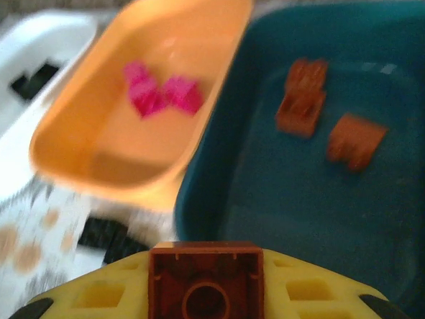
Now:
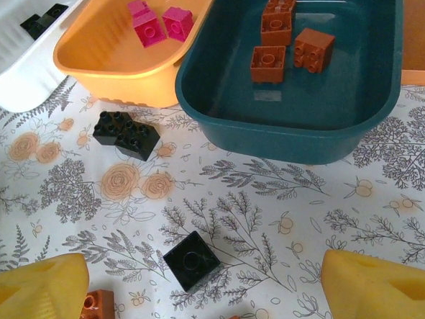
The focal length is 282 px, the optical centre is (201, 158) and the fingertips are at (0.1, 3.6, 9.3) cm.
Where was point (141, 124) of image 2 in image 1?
[133, 242]
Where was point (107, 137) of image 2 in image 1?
[94, 249]
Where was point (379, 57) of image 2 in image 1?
out of view
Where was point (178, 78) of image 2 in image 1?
[179, 200]
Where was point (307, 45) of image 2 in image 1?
[349, 141]
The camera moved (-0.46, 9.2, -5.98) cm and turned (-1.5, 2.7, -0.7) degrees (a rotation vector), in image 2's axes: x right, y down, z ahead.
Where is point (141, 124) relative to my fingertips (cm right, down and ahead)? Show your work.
Match in image 1: (133, 242)
Lens distortion: small
Corrected for the turn = (133, 242) rotated by (1.5, -2.7, 0.7) degrees = (118, 234)
Parallax in y = 234 - 124 = 110 px
Pixels from centre = 234 - 158 = 76 px
Depth = (focal length * move down - pixels from centre * move ahead) / parallax = (282 * 9.2 - 76 * (-5.98)) / 110 = (2594.4 - (-454.48)) / 110 = 3048.88 / 110 = 27.7 cm
Right of the camera = (x - centre x) * depth / focal length = (141 - 201) * 27.7 / 282 = -5.9 cm
Down from the camera = (y - centre y) * depth / focal length = (124 - 158) * 27.7 / 282 = -3.3 cm
Offset = (right, down, depth) - fingertips = (-5.9, -3.3, 27.7) - (0.1, 3.6, 9.3) = (-6.0, -6.9, 18.4) cm
If I closed now, would that point be between the fingertips? no
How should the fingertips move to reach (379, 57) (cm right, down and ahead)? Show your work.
Match in image 1: out of view, so can't triangulate
Depth by eye ~ 23.2 cm
Right of the camera ~ 14.9 cm
Down from the camera ~ -8.4 cm
Offset = (right, down, depth) - fingertips = (14.9, -8.4, 23.2) - (0.1, 3.6, 9.3) = (14.8, -12.0, 13.9) cm
If I closed now, would that point be between the fingertips? no
